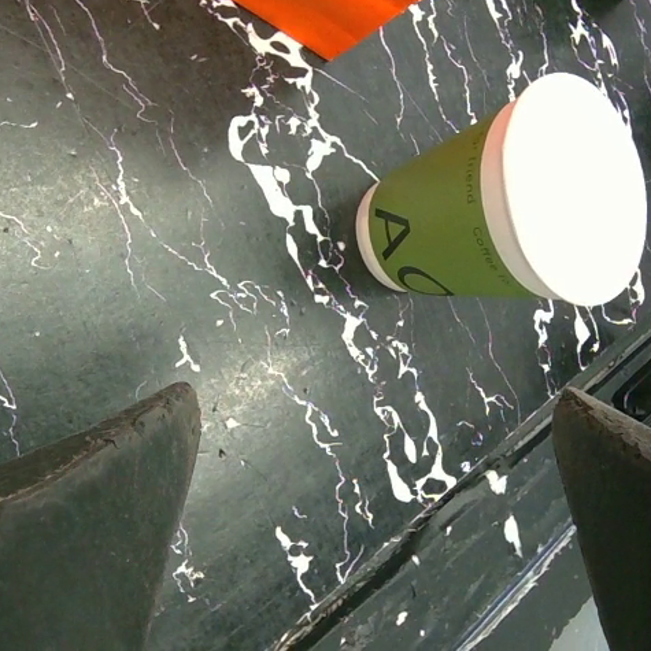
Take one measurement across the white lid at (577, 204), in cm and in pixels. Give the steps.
True size ≈ 8.6 cm
Edges: (551, 74), (597, 302)
Apparent size = √((597 - 551)² + (302 - 74)²) = 233 px
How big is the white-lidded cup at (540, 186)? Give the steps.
True size ≈ 11.0 cm
Edges: (387, 176), (644, 194)
Apparent size = √((644 - 387)² + (194 - 176)²) = 258 px
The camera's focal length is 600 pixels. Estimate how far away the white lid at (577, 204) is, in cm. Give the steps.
Distance = focal length · true size / apparent size = 600 · 8.6 / 233 = 22.1 cm
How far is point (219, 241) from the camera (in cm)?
25.2
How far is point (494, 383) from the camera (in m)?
0.350
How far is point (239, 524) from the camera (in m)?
0.253
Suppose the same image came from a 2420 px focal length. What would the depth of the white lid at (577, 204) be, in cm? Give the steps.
Distance = focal length · true size / apparent size = 2420 · 8.6 / 233 = 89.3 cm
